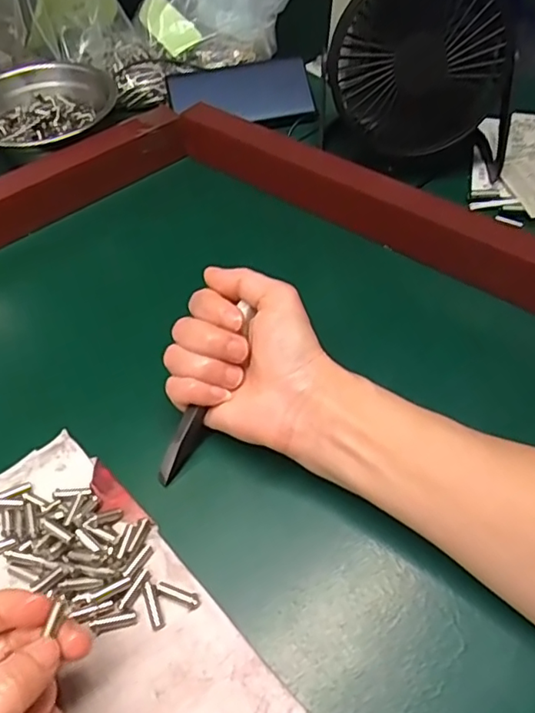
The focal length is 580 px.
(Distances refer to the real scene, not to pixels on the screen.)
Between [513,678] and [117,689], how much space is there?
0.172 m

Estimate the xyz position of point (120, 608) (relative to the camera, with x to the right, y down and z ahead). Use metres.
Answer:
(-0.069, 0.118, 0.268)

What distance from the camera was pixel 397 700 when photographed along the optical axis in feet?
0.814

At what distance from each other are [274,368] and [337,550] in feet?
0.313

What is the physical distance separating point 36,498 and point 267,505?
12.3cm

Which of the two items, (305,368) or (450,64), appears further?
(450,64)

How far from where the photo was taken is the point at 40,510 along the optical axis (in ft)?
0.971

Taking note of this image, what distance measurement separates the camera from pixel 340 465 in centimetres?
28.6

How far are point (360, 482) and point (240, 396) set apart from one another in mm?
75

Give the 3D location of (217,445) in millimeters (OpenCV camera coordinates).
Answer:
(-28, 49, 320)

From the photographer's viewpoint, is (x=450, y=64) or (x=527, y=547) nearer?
(x=527, y=547)

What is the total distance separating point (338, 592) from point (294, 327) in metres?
0.131

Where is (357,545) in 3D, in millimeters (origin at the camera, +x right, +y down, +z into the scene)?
(45, 94, 290)

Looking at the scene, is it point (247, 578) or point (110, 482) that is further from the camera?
point (110, 482)

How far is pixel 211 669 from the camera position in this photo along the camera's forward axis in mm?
253

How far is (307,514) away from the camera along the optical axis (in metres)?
0.298

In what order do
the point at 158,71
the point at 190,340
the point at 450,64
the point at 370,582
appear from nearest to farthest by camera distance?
the point at 370,582 → the point at 190,340 → the point at 450,64 → the point at 158,71

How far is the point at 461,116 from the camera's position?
1.446 ft

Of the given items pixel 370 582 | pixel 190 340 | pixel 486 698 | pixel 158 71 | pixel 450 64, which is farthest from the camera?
pixel 158 71

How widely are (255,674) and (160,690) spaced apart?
4.2 cm

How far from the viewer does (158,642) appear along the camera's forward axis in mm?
261

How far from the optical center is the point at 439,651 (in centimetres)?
25.9

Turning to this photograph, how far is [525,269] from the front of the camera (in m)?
0.371
